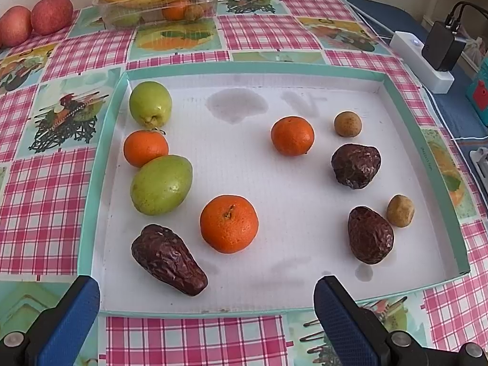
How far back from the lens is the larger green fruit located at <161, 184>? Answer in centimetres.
roughly 19.6 cm
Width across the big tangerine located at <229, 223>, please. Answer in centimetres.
roughly 3.7 cm
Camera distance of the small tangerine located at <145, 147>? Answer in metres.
roughly 0.215 m
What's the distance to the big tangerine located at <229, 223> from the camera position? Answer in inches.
roughly 7.1 in
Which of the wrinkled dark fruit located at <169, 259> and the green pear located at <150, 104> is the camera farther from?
the green pear
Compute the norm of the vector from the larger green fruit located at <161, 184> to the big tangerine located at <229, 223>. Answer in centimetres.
roughly 5.3 cm
